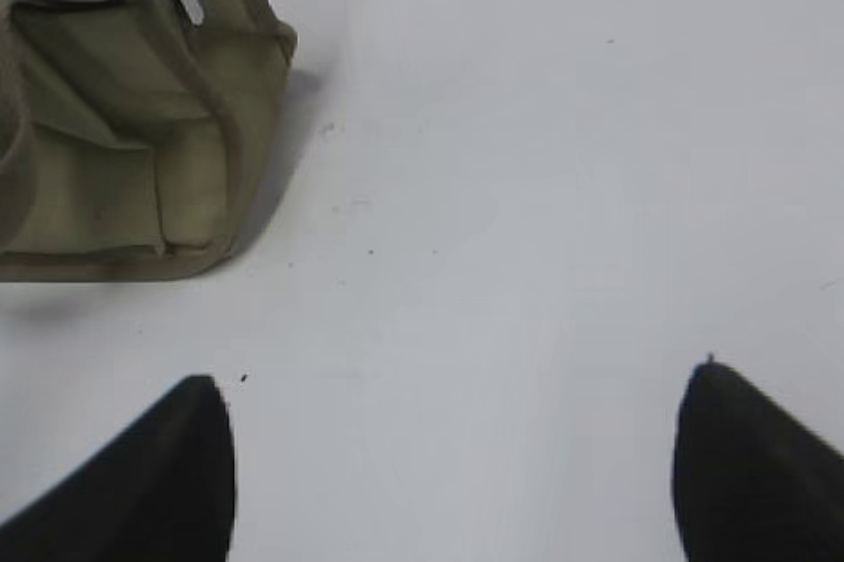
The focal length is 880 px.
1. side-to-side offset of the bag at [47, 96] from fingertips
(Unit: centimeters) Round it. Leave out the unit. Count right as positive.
-16
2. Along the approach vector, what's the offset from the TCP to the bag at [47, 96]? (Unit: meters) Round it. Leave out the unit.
0.27
